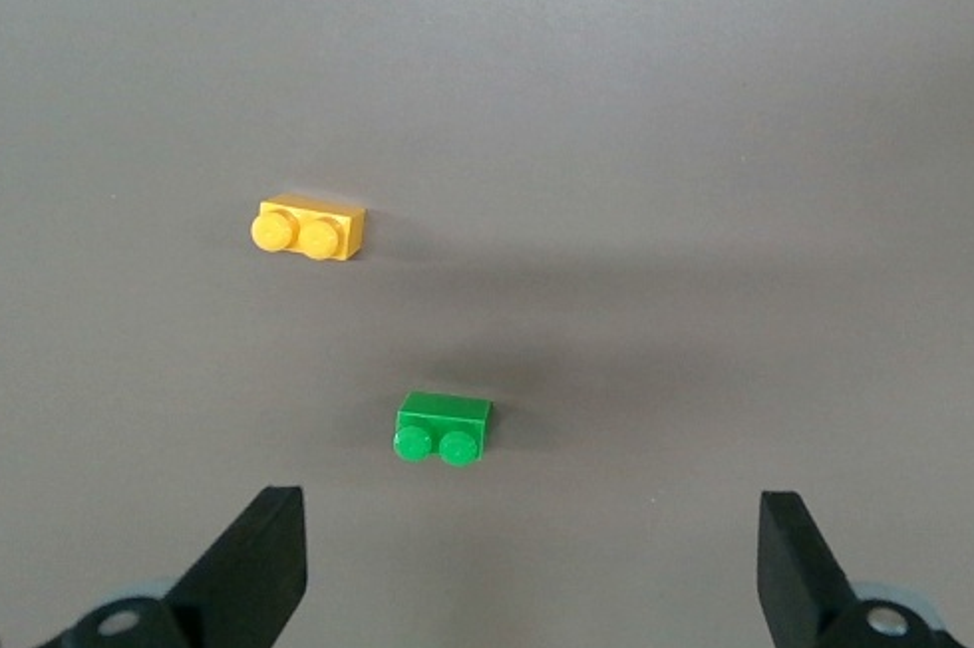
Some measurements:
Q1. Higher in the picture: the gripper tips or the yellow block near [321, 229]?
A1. In the picture, the yellow block near [321, 229] appears higher than the gripper tips.

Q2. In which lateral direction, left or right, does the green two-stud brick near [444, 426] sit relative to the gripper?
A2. Should be left.

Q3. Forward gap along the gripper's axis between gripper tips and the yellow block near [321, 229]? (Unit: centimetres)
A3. 35.1 cm from the fingertips.

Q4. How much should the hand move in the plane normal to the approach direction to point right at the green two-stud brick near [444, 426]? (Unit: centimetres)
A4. It's 8.9 cm to the left and 11.8 cm down.

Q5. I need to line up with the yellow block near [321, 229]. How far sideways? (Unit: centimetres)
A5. That's 16.6 cm to the left.

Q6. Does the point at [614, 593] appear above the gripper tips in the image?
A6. No.

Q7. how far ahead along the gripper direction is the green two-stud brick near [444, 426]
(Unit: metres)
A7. About 0.370 m.

